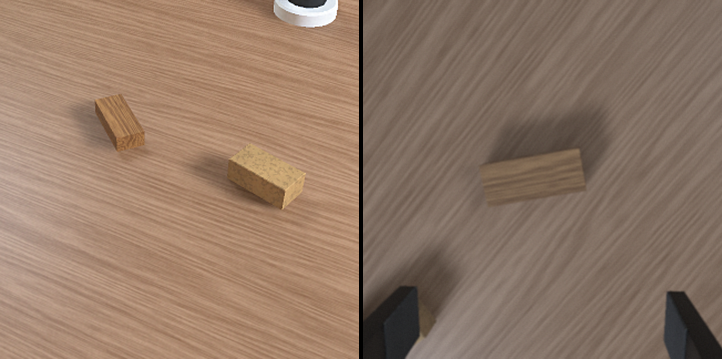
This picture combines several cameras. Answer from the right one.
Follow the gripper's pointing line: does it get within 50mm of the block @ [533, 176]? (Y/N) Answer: Y.
